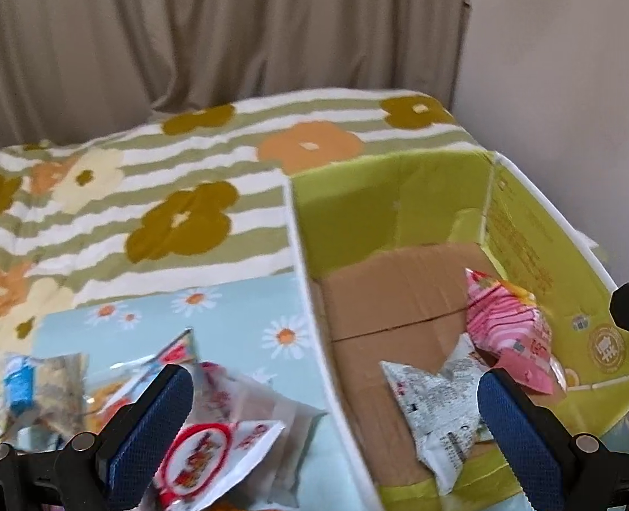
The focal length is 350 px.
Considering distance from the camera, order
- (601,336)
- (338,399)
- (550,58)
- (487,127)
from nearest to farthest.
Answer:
(338,399) → (601,336) → (550,58) → (487,127)

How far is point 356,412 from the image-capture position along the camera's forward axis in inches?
11.29

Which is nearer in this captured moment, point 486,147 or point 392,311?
point 392,311

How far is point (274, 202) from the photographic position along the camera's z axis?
799mm

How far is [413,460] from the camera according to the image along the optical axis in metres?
0.251

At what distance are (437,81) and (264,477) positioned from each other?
1.475 meters

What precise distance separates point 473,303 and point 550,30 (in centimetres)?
92.3

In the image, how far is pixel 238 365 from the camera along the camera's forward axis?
340 mm

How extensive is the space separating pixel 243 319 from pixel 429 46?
1.321 m

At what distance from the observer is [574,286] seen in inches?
10.21

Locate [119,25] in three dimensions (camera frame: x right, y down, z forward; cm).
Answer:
(-74.0, -86.2, 93.6)

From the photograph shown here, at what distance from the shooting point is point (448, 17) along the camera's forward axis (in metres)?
1.047

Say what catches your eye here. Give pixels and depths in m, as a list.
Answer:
- green cardboard box [535,242]: 0.311 m
- light blue daisy cloth [235,316]: 0.384 m
- grey-white crumpled snack bag [436,412]: 0.216 m
- pink marshmallow bag [509,330]: 0.252 m

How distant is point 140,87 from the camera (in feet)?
3.809

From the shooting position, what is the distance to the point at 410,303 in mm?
364

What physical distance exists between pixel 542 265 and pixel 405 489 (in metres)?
0.254

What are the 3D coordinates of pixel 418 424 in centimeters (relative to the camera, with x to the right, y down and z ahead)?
(7.3, 12.0, 21.9)

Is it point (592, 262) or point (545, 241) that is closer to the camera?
point (592, 262)
